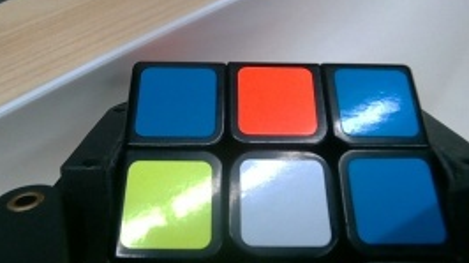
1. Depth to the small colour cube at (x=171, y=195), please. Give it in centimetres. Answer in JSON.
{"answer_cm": 7}
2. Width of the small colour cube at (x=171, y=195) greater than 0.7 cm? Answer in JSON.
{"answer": true}
